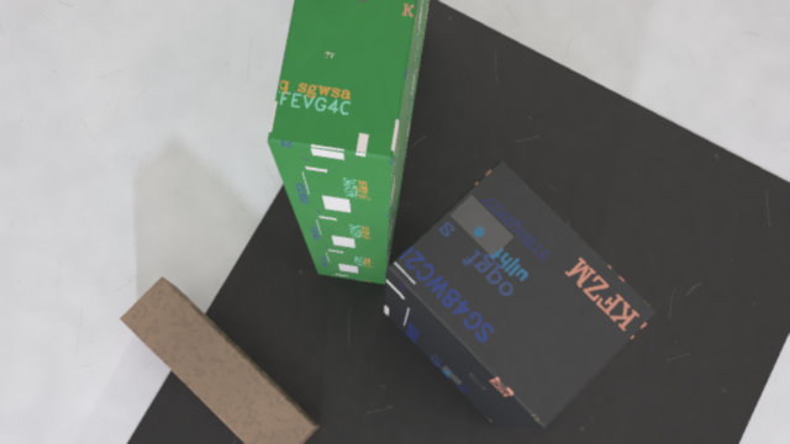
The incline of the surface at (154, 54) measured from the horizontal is 0°.
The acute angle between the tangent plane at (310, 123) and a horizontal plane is 0°.
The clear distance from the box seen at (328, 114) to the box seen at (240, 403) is 5.4 cm.
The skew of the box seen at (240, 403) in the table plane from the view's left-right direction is 43°.
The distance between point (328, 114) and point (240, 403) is 21.1 cm.
